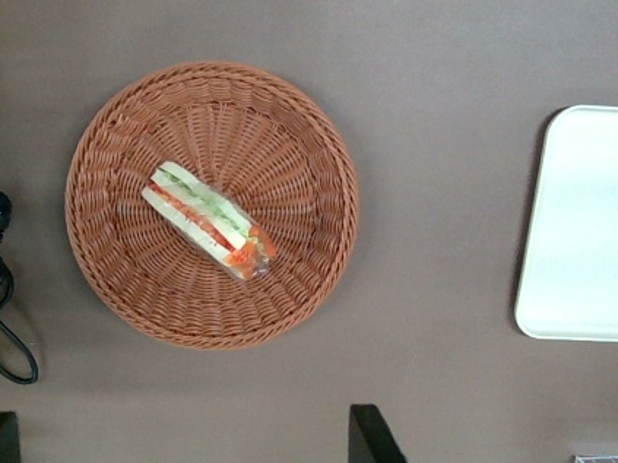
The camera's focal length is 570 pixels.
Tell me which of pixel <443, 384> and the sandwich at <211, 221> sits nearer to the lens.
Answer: the sandwich at <211, 221>
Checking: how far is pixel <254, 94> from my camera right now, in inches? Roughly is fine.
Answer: 22 inches
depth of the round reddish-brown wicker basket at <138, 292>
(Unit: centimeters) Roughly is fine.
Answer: 60 centimeters
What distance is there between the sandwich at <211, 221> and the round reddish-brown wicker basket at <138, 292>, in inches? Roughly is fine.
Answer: 6 inches
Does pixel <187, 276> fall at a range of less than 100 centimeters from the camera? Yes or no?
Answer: yes
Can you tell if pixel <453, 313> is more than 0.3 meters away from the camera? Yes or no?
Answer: yes
